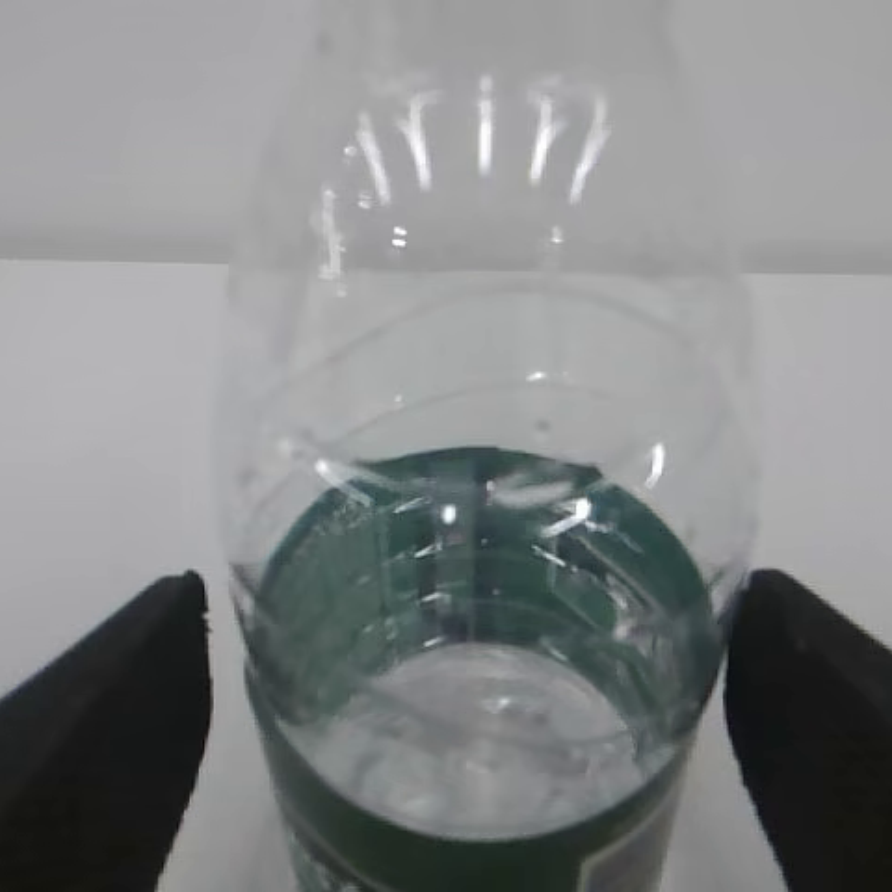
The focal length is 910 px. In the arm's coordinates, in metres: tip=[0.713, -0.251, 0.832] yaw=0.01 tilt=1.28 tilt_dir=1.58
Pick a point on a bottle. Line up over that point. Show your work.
Bottle: pixel (419, 307)
Going straight down, the gripper lands at: (452, 855)
Error right in the image ≈ -0.011 m
Error up in the image ≈ 0.201 m
Image right, in the arm's axes = (cos(yaw), sin(yaw)) = (cos(0.01), sin(0.01)) = (1.000, 0.010)
Image up, in the arm's axes = (-sin(yaw), cos(yaw)) = (-0.010, 1.000)
Move = error right × image right + error up × image up = -0.011 × (1.000, 0.010) + 0.201 × (-0.010, 1.000) = (-0.013, 0.201) m
Target = tip + move = (0.713, -0.251) + (-0.013, 0.201) = (0.700, -0.050) m
Length of the move = √((-0.013)² + 0.201²) = 0.201 m
Lined up before the move (within 0.02 m)? 0.201 ≥ 0.02, so no
